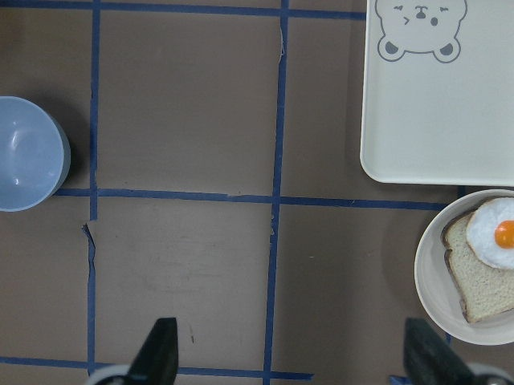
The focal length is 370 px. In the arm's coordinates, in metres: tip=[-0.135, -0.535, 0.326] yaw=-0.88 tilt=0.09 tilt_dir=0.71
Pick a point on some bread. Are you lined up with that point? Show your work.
Bread: pixel (486, 288)
Where the gripper would land: (271, 231)
Error right in the image ~ 0.271 m
Error up in the image ~ -0.077 m
Image right, in the arm's axes = (cos(yaw), sin(yaw)) = (cos(-0.88), sin(-0.88)) = (0.637, -0.771)
Image up, in the arm's axes = (-sin(yaw), cos(yaw)) = (0.771, 0.637)
Move = error right * image right + error up * image up = 0.271 * (0.637, -0.771) + (-0.077) * (0.771, 0.637) = (0.113, -0.258) m
Target = tip + move = (-0.135, -0.535) + (0.113, -0.258) = (-0.022, -0.793) m
Length of the move = sqrt(0.113**2 + (-0.258)**2) = 0.282 m
Lined up (within 0.02 m)? 0.282 >= 0.02, so no
